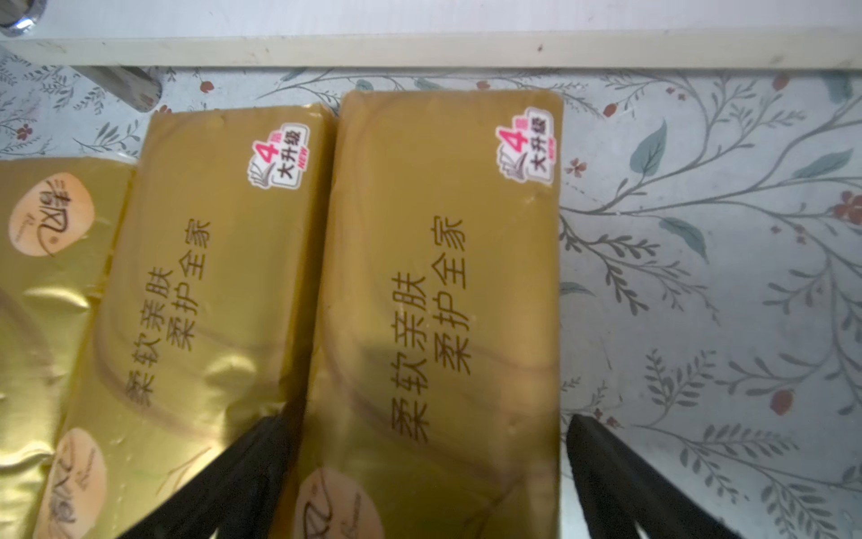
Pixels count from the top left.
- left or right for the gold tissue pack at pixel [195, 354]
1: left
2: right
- 1
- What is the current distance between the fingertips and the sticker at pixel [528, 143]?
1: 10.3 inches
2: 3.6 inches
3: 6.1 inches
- 2
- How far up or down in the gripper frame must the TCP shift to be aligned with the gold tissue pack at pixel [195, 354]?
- Up: 0.8 inches
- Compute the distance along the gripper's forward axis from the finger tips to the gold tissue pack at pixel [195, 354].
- 0.5 inches
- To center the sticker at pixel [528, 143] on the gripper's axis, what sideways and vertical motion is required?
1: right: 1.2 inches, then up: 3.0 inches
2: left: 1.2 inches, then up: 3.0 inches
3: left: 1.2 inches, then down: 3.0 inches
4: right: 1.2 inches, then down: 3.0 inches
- 1
